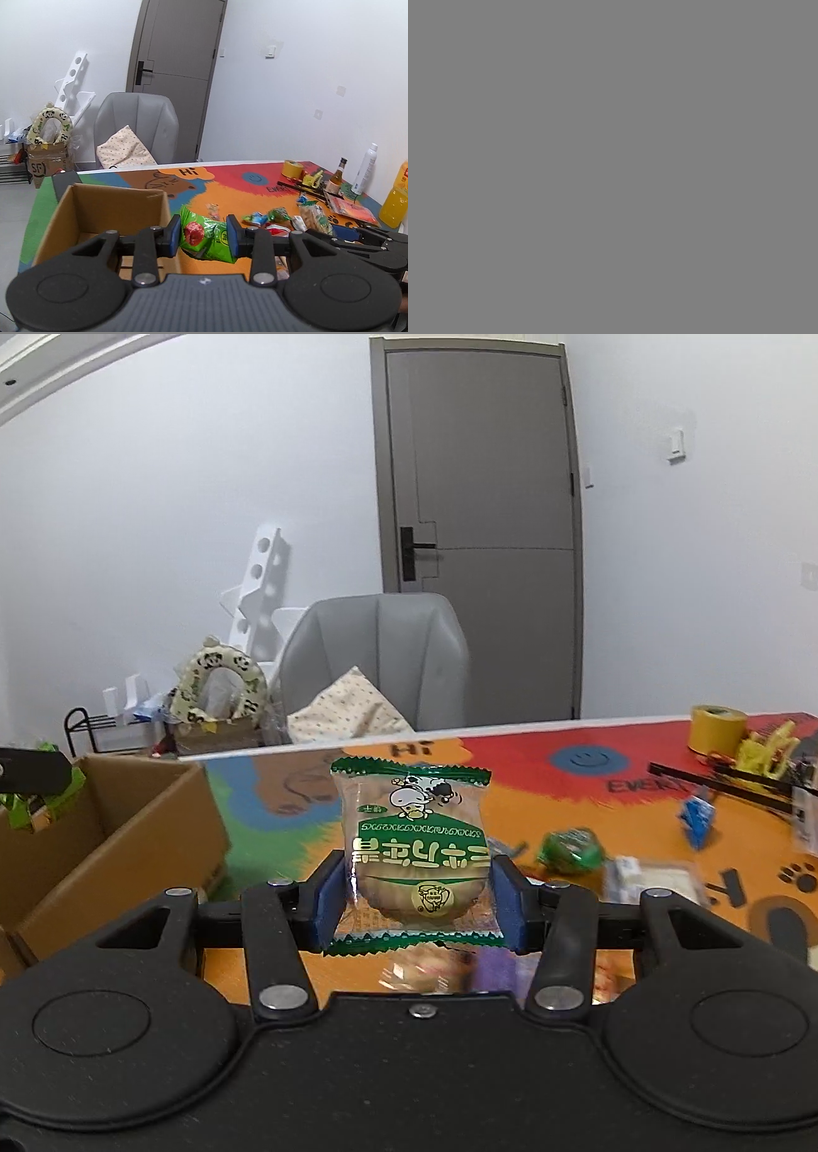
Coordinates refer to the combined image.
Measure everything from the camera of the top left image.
Prompt: Report the point-to-point distance between the spot at pixel (268, 9) and the open cardboard box at (109, 207). Round it.
Response: 69 inches.

Prompt: Is the open cardboard box at (109, 207) more distant from the camera than 7 inches? Answer yes or no.
Response: Yes.

Prompt: For this photo, is the grey chair at (137, 128) or the green snack bag at (207, 236) closer to the camera?
Response: The green snack bag.

Prompt: Tell me the depth offset from the colourful table mat at (234, 185) to the yellow tape roll at (293, 167). Round it.
Response: 4 inches.

Prompt: How far from the camera would you say the white spray bottle at (366, 169) is? Round it.
Response: 26 inches.

Prompt: Are the camera and the brown bottle at (336, 180) separated by more than 10 inches? Answer yes or no.
Response: Yes.

Prompt: Depth reading at the spot at pixel (308, 74)? Round it.
Response: 40 inches.

